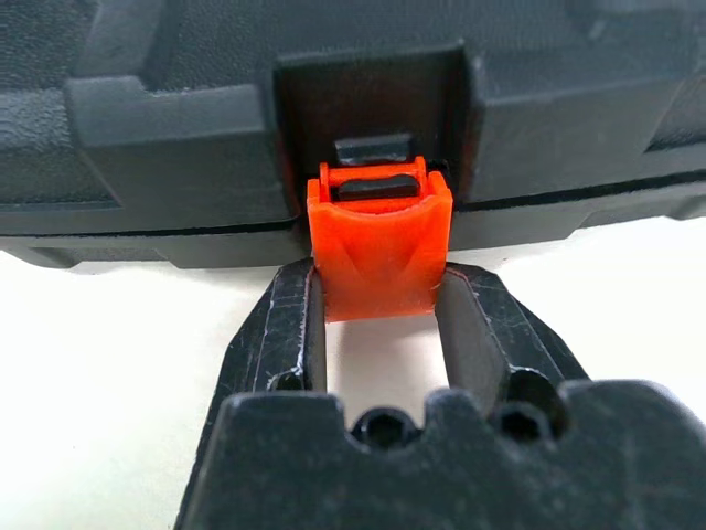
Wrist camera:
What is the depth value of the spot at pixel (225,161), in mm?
74 millimetres
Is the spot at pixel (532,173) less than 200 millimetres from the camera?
Yep
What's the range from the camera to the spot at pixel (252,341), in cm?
6.7 centimetres
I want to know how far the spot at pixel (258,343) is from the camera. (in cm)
6.7 centimetres
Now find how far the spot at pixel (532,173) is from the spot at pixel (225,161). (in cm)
5.5 centimetres
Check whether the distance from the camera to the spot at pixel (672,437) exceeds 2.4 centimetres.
Yep
